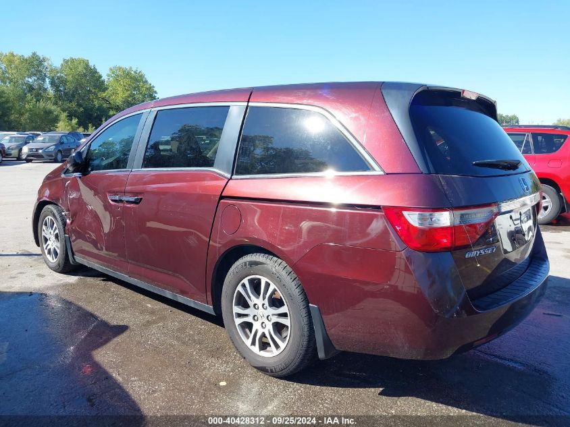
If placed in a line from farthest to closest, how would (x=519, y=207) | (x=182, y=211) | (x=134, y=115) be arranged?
(x=134, y=115) → (x=182, y=211) → (x=519, y=207)

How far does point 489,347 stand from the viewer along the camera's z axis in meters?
3.33

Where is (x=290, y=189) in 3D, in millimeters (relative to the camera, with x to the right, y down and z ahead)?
(35, -146, 2654)

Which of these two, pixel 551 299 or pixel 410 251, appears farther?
pixel 551 299

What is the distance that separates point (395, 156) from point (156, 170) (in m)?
2.07

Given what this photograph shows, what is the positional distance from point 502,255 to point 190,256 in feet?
6.78

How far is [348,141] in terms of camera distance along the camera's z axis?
8.32 feet

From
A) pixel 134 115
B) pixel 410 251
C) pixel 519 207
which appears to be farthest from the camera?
pixel 134 115

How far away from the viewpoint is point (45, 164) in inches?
926

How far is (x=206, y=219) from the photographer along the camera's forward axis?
3.08 m

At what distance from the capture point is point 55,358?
3.09 metres

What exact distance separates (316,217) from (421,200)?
0.59 metres

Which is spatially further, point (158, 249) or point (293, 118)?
point (158, 249)

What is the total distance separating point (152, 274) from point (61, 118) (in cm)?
7542

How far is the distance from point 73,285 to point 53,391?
85.3 inches

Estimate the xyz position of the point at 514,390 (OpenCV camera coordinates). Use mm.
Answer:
(1410, 1088, 2712)

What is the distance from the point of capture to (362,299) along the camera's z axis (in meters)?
2.36

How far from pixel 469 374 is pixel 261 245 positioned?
5.34 ft

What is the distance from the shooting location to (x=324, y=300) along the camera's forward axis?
2496mm

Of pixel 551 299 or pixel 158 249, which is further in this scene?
pixel 551 299

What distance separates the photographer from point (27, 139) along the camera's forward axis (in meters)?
27.4

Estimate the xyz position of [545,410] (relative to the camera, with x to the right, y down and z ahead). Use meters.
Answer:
(1.47, 1.11, 2.50)

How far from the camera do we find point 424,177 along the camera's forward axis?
7.44ft
